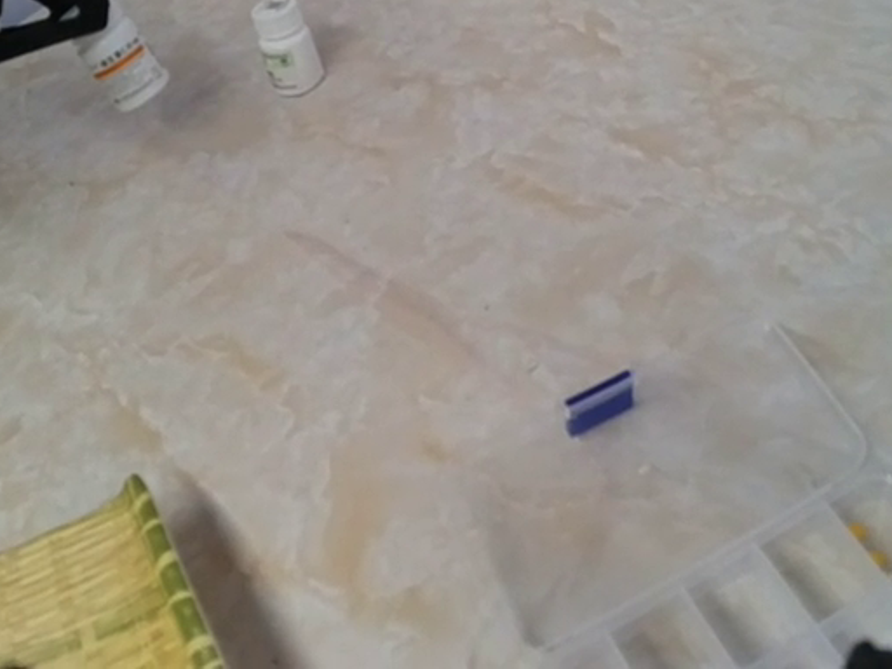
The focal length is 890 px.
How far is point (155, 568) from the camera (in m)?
0.265
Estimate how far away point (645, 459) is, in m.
0.290
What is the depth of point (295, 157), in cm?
45.3
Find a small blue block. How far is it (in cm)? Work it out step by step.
Location: (601, 403)
Edges: (566, 420), (633, 387)
Size in pixels = √((633 − 566)² + (420 − 387)²) = 75 px
Actual size ≈ 2.5 cm
Distance from the camera = focal length × actual size / size in pixels = 890 × 2.5 / 75 = 29.7 cm
